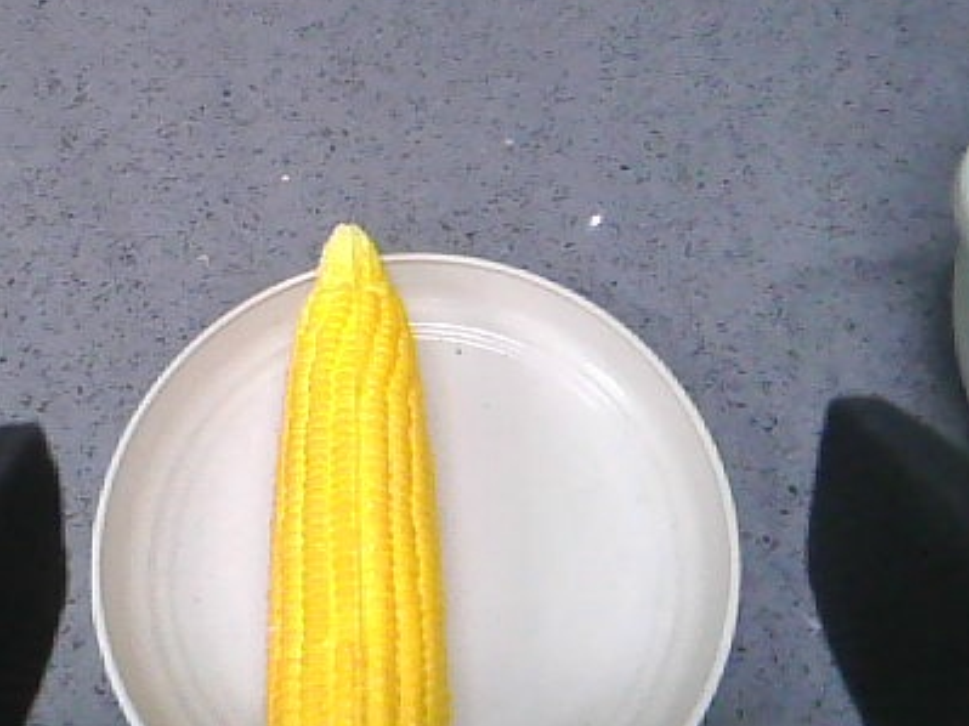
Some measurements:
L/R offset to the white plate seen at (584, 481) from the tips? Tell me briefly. My estimate is 0.054 m right.
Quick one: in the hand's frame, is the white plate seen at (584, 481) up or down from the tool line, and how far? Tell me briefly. Go 0.164 m down.
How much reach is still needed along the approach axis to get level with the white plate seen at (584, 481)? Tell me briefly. That'd be 0.234 m.
